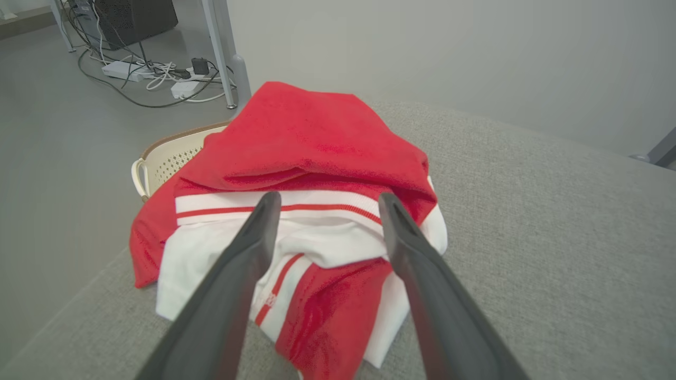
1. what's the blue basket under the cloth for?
the basket is cream, not blue
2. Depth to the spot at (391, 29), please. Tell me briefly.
It's about 53.3 cm away.
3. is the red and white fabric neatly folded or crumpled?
it's crumpled in a loose heap.
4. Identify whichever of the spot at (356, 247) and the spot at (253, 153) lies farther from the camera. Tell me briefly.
The spot at (253, 153) is more distant.
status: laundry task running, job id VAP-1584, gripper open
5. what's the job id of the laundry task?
the job id is VAP-1584.
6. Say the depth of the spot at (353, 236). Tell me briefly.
Looks like 13.0 cm.
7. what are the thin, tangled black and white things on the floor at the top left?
cables
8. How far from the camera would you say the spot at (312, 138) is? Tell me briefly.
16.5 cm.
